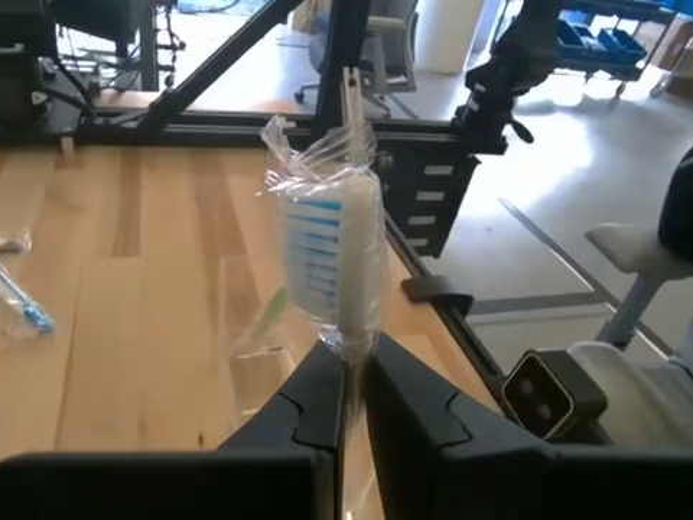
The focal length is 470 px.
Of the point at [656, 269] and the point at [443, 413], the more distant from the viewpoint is the point at [656, 269].
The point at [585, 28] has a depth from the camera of 4.46 m.
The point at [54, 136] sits 0.48 m from the camera.
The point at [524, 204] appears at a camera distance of 2.58 m.
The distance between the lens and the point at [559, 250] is 2.26 m.
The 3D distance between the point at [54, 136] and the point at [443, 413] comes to 0.55 m.
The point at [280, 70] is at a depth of 3.39 m.
